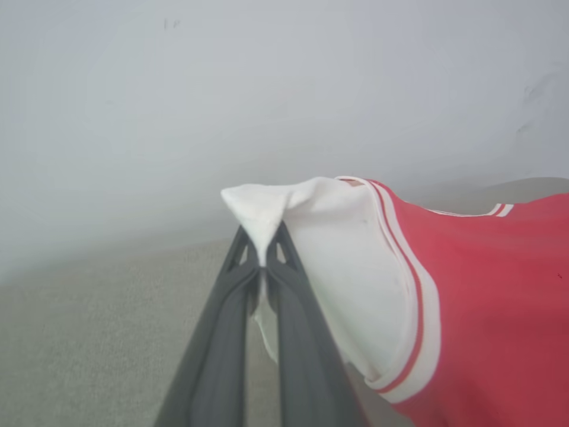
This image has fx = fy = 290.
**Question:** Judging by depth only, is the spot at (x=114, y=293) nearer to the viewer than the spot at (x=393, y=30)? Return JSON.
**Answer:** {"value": true}

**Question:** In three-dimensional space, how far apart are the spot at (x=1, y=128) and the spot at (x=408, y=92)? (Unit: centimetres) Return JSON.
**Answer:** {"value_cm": 63.7}

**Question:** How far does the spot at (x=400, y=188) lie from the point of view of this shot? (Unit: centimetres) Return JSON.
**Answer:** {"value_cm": 65.4}

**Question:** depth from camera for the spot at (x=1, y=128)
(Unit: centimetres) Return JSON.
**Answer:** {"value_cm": 37.0}

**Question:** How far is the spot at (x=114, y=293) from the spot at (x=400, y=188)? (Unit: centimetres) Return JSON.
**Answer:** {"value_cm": 57.9}

